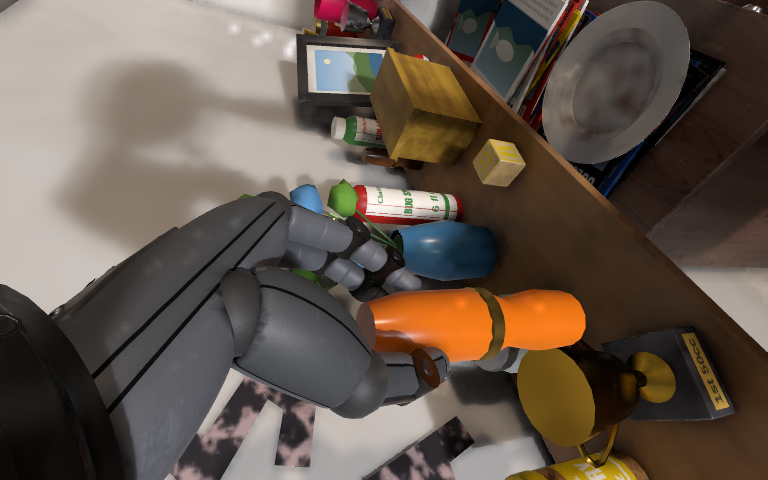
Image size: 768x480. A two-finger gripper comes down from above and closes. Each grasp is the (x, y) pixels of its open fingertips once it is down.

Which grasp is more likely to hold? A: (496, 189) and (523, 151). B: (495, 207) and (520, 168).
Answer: A

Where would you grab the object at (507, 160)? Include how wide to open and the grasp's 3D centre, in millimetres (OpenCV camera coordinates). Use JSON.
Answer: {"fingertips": [[503, 200], [509, 128]], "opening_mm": 88, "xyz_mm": [151, -93, 452]}

